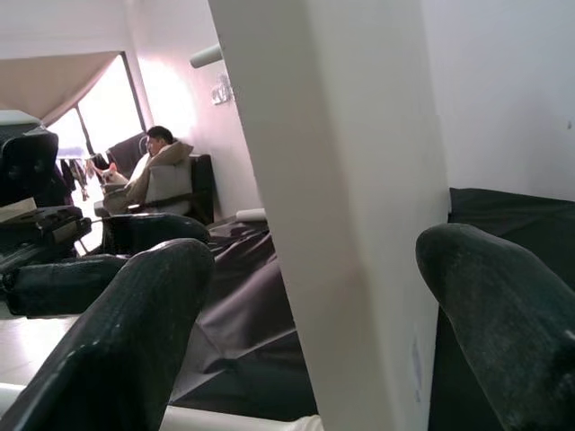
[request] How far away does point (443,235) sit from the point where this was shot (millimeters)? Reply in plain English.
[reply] The depth is 92 mm.
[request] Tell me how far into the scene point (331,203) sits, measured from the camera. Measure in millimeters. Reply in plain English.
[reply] Approximately 117 mm.
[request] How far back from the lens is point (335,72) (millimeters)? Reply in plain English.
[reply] I'd estimate 112 mm.
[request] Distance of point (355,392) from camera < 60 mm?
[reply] No
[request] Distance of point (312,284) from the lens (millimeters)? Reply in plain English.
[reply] I'd estimate 125 mm.
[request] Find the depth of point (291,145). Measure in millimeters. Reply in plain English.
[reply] 116 mm from the camera.
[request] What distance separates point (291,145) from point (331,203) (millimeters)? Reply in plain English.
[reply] Close to 22 mm.
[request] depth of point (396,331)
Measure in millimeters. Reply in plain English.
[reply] I'd say 142 mm.
